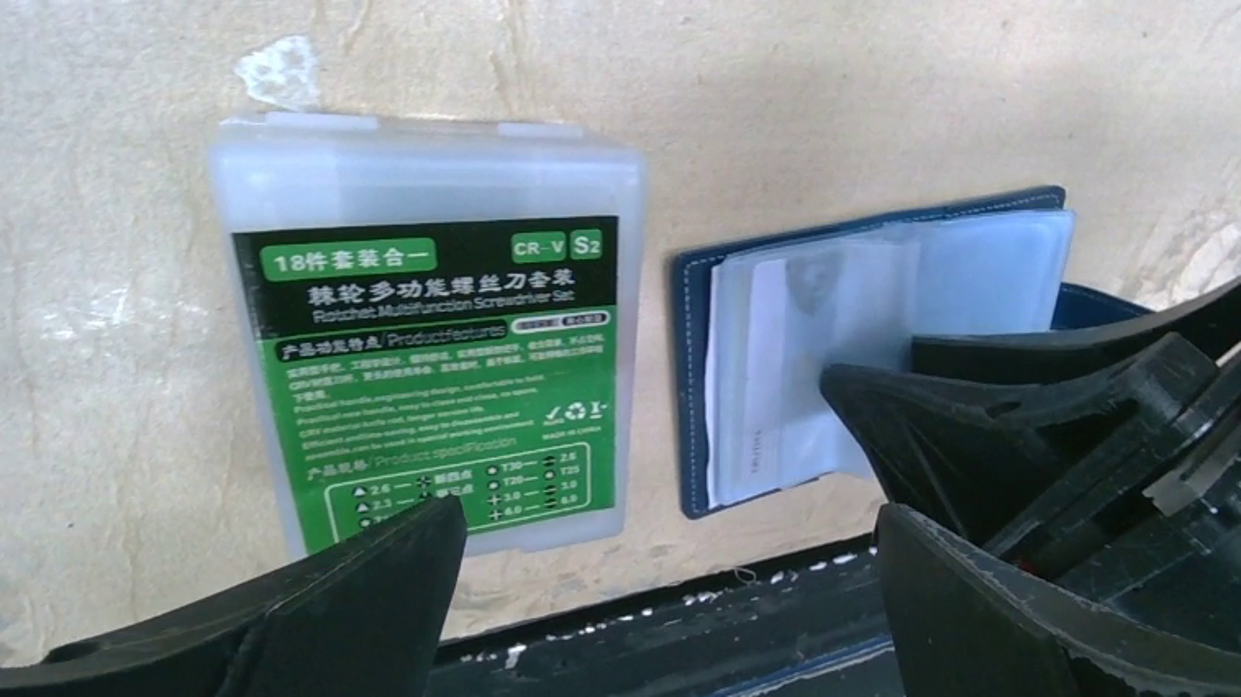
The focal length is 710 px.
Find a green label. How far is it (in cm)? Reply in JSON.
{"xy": [440, 369], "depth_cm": 15.5}
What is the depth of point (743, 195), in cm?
21.4
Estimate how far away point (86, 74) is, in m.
0.140
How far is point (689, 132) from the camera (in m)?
0.198
